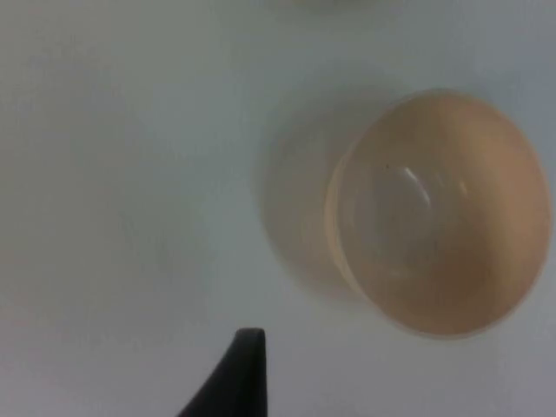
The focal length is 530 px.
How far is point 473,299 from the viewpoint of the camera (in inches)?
13.55

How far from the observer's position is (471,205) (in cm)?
37.2

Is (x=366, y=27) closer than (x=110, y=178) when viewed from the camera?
No

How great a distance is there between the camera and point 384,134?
1.149 feet

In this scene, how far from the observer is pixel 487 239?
0.36m

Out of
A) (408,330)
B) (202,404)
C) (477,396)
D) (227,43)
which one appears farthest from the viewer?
(477,396)

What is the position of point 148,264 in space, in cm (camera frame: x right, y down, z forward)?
(-8.2, 2.9, 32.8)

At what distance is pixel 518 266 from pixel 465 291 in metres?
0.04

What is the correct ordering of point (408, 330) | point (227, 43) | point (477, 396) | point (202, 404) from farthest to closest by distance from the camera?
point (477, 396) > point (227, 43) > point (408, 330) > point (202, 404)

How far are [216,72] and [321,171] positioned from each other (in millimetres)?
95

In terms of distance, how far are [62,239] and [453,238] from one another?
0.849 ft

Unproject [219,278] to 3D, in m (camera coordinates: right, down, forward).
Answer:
(-0.040, 0.039, 0.341)

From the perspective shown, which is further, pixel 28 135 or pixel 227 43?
pixel 227 43

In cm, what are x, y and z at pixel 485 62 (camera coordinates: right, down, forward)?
(15.3, -11.8, 40.5)

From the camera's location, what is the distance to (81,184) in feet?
1.05

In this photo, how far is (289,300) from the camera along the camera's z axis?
0.35 metres

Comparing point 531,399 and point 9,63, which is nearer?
point 9,63

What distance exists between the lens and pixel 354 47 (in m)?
0.38

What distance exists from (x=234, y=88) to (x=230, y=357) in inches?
10.74

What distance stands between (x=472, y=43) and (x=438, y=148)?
0.10 m

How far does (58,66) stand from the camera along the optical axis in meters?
0.32

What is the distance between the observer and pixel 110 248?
32.3 centimetres

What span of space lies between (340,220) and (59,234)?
0.585 ft
